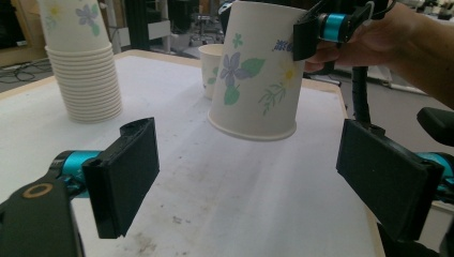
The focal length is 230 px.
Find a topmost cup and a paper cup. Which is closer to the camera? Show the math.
Topmost cup: pixel (71, 18), depth: about 24.9 cm
Paper cup: pixel (256, 96), depth: about 14.5 cm
Compare the depths: 14.5 < 24.9
Answer: paper cup
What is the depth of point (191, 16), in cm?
339.9
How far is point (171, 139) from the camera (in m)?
0.295
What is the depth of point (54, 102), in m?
0.354
